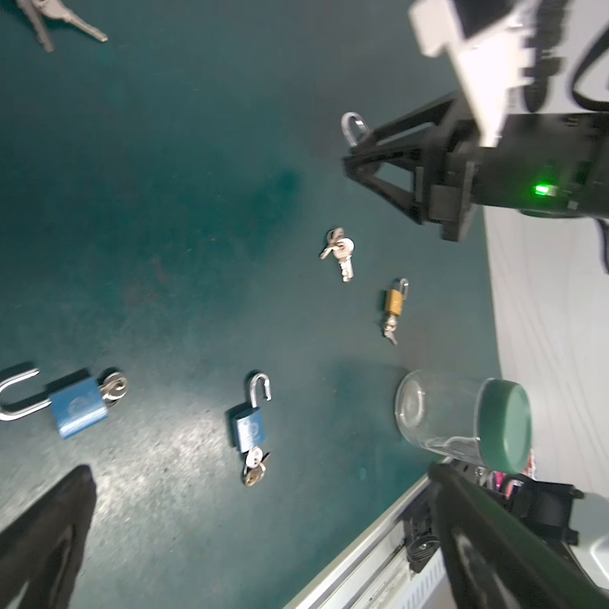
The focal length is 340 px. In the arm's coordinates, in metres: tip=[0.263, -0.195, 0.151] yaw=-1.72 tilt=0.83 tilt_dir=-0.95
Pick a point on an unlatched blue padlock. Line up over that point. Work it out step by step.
Unlatched blue padlock: pixel (78, 404)
Where the gripper would land: (109, 398)
Offset right in the picture ≈ -0.017 m
Offset up in the picture ≈ 0.000 m
Picture right, in the arm's axes = (cos(yaw), sin(yaw)) = (cos(-1.72), sin(-1.72)) = (-0.149, -0.989)
Picture up, in the arm's axes = (-sin(yaw), cos(yaw)) = (0.989, -0.149)
Move = offset right × picture right + offset up × picture up = -0.017 × (-0.149, -0.989) + 0.000 × (0.989, -0.149) = (0.003, 0.017) m
Goal = tip + move = (0.263, -0.195) + (0.003, 0.017) = (0.266, -0.178) m
Distance to move = √(0.003² + 0.017²) = 0.017 m
Lined up before the move (within 0.02 m)? 0.017 < 0.02, so yes
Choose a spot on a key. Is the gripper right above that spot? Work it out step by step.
Key: pixel (85, 28)
Where the gripper would land: (109, 398)
Offset right in the picture ≈ -0.020 m
Offset up in the picture ≈ 0.209 m
Picture right, in the arm's axes = (cos(yaw), sin(yaw)) = (cos(-1.72), sin(-1.72)) = (-0.149, -0.989)
Picture up, in the arm's axes = (-sin(yaw), cos(yaw)) = (0.989, -0.149)
Move = offset right × picture right + offset up × picture up = -0.020 × (-0.149, -0.989) + 0.209 × (0.989, -0.149) = (0.210, -0.011) m
Goal = tip + move = (0.263, -0.195) + (0.210, -0.011) = (0.473, -0.206) m
Distance to move = √(0.210² + (-0.011)²) = 0.210 m
Lined up (within 0.02 m)? 0.210 ≥ 0.02, so no
